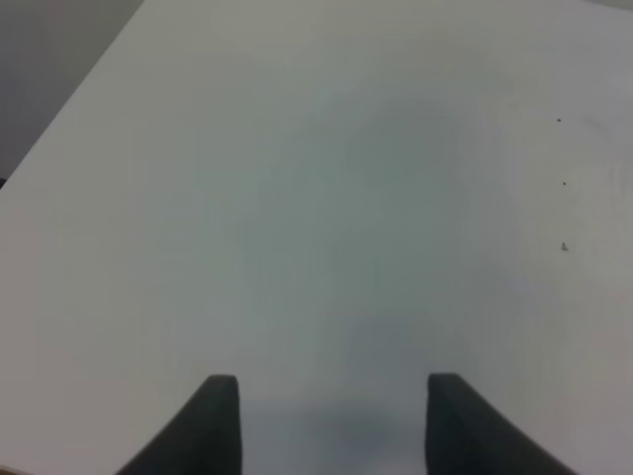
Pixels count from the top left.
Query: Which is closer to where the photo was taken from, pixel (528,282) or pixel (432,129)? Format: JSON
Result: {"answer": "pixel (528,282)"}
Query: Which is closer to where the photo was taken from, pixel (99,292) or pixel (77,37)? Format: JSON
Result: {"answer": "pixel (99,292)"}
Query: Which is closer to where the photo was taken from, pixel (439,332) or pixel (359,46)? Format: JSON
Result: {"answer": "pixel (439,332)"}
